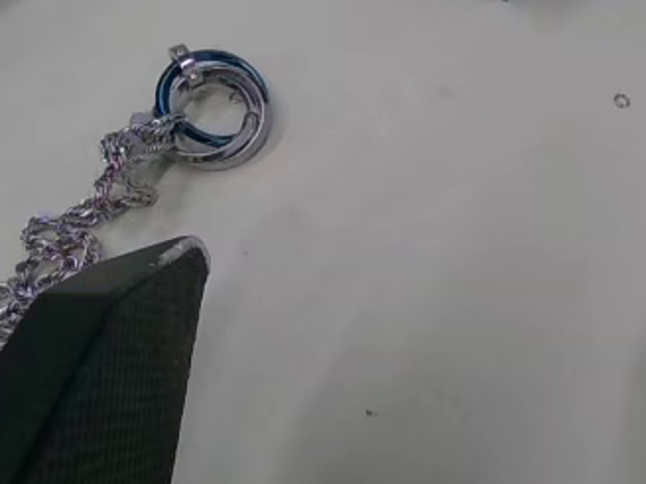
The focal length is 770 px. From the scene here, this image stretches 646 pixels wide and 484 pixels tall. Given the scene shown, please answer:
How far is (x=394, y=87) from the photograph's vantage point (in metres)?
0.155

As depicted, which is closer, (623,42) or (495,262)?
(495,262)

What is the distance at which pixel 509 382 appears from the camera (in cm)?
12.6

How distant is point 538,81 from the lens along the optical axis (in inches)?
6.03

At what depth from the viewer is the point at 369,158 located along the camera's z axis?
5.79 inches

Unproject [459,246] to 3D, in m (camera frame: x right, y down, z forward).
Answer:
(0.025, 0.001, 0.137)

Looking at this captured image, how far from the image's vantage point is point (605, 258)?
0.436 ft

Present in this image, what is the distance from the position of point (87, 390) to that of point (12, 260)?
0.085 metres

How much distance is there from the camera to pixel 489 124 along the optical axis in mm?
149

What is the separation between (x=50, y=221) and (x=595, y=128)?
104 millimetres

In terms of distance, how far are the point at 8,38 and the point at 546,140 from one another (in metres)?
0.116

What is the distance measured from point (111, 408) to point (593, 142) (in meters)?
0.107

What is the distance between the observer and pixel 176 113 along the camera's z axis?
0.146 meters

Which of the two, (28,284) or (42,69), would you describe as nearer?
(28,284)

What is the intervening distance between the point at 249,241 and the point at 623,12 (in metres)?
0.095

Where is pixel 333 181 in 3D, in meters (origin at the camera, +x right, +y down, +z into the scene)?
(0.002, -0.011, 0.145)

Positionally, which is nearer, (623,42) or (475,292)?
(475,292)

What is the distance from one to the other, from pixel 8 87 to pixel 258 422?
8.9cm

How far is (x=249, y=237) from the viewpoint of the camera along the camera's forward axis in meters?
0.143

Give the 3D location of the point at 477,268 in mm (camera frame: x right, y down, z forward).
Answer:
(28, 5, 135)

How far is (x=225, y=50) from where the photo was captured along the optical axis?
0.536 feet
